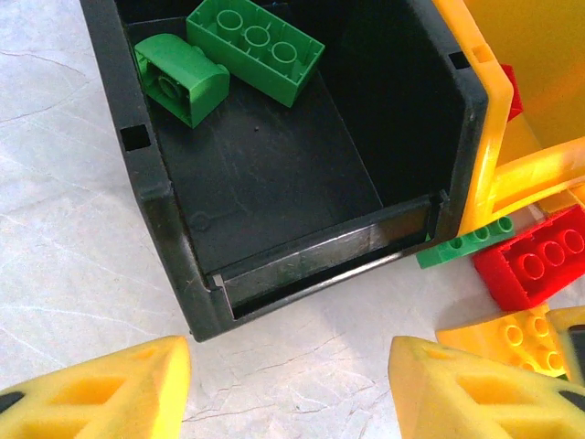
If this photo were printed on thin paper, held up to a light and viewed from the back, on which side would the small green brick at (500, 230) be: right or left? Left.
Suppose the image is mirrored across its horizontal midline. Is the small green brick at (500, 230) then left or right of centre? Right.
